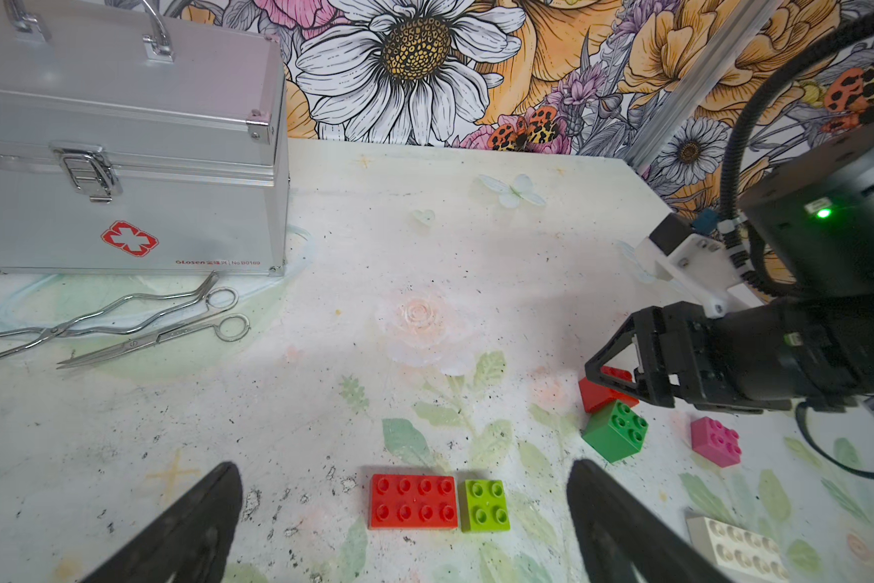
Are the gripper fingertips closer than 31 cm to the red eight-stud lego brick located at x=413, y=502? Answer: Yes.
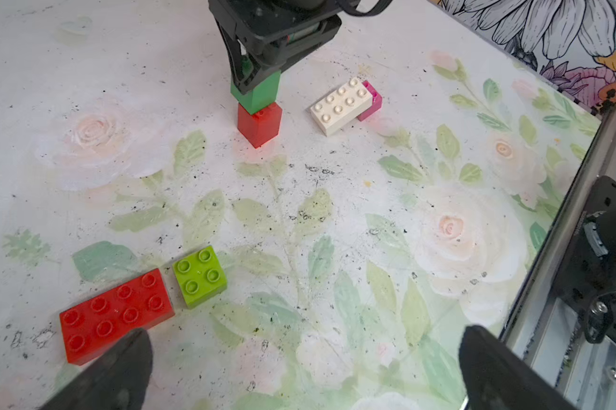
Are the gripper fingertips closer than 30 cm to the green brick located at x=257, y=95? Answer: Yes.
